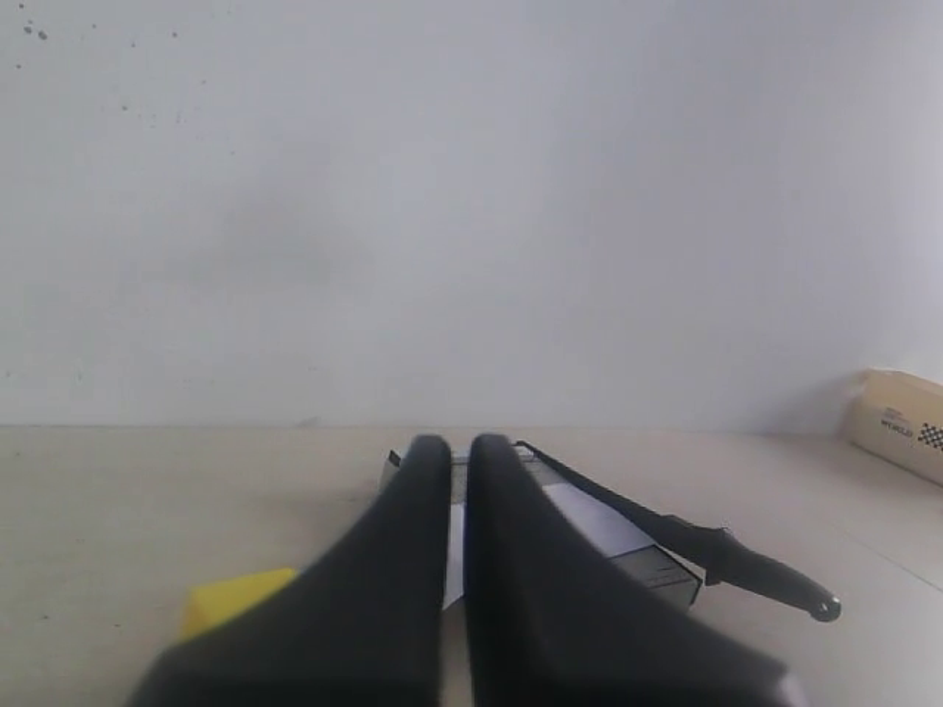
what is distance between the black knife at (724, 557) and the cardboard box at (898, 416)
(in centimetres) 89.0 centimetres
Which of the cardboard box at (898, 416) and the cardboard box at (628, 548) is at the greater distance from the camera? The cardboard box at (898, 416)
